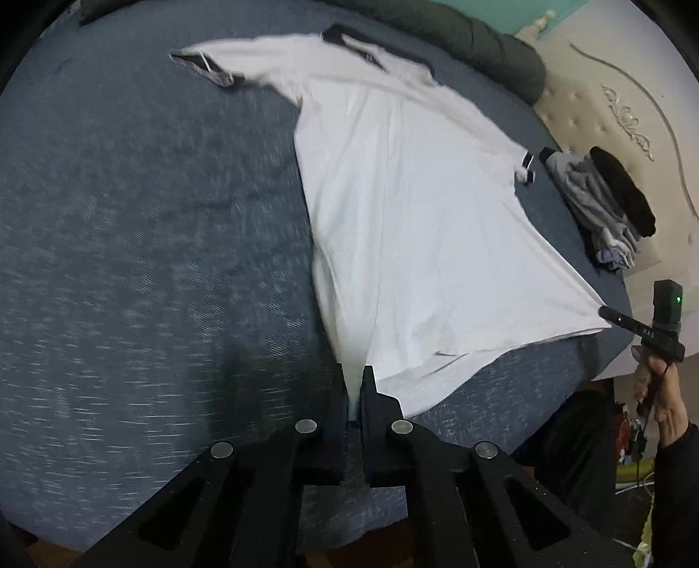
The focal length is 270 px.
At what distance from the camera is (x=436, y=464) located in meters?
0.058

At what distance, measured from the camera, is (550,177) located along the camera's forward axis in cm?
60.4

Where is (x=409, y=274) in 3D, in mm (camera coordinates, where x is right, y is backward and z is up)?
(52, -234, 9)

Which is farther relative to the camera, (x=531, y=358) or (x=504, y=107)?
(x=504, y=107)

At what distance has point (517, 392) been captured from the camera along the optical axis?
0.257m

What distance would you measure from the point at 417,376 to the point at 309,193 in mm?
177

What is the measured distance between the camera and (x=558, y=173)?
1.900ft

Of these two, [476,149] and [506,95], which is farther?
[506,95]

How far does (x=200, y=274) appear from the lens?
6.89 inches

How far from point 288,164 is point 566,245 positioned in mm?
593

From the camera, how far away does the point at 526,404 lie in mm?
259

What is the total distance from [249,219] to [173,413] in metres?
0.156

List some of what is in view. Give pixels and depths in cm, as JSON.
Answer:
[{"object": "bed", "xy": [151, 241], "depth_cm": 16.4}]

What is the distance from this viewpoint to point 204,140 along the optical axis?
0.204 meters

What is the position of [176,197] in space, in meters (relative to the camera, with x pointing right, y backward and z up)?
(-0.141, -0.183, 0.072)

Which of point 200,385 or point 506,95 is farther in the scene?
point 506,95

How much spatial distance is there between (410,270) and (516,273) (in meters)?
0.182

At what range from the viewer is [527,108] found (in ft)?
2.667
